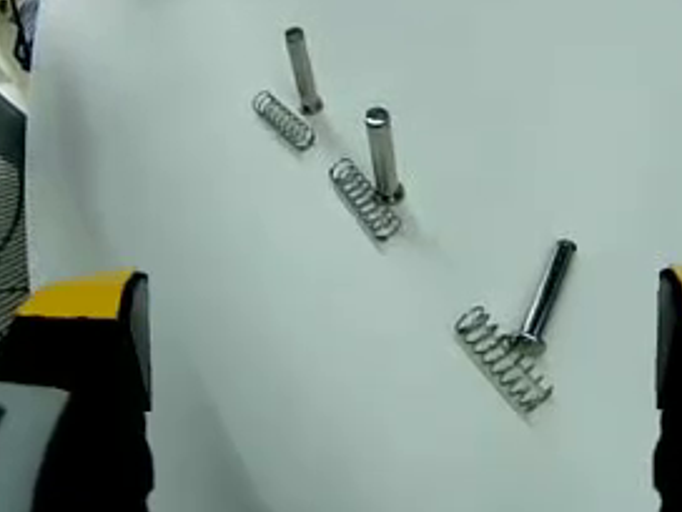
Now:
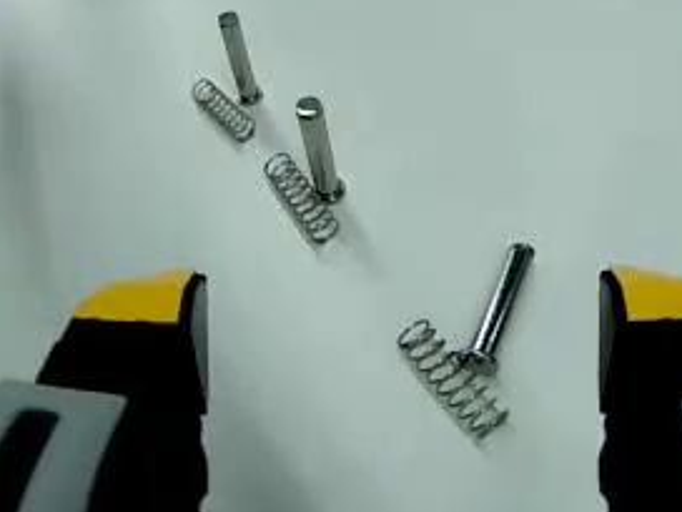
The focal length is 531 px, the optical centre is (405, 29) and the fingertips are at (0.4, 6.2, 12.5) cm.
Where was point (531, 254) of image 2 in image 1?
[573, 249]
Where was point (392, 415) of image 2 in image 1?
[448, 393]
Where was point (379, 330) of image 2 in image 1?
[438, 316]
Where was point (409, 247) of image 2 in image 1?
[465, 242]
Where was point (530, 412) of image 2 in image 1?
[571, 389]
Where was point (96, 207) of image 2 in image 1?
[162, 210]
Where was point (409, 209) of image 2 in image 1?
[466, 208]
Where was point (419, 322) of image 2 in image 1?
[475, 309]
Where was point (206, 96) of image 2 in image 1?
[267, 107]
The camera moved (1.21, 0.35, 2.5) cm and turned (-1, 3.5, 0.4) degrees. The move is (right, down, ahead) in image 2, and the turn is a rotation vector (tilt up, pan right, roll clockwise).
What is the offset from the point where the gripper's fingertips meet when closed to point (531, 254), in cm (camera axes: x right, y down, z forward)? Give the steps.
Same point in image 1: (573, 249)
Lens distortion: too large to triangulate
Depth by eye ≈ 20.5 cm
Right of the camera ≈ 5.3 cm
Down from the camera ≈ 9.5 cm
Offset = (right, down, depth) - fingertips = (5.3, 9.5, 20.5) - (0.4, 6.2, 12.5) = (4.9, 3.3, 8.0) cm
Is that point where the fingertips would close? no
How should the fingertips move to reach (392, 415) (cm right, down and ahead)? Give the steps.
Same point in image 1: (448, 393)
Lens distortion: too large to triangulate
Depth by eye ≈ 15.5 cm
Right of the camera ≈ -0.5 cm
Down from the camera ≈ 14.0 cm
Offset = (right, down, depth) - fingertips = (-0.5, 14.0, 15.5) - (0.4, 6.2, 12.5) = (-0.9, 7.8, 3.0) cm
Is that point where the fingertips would close? no
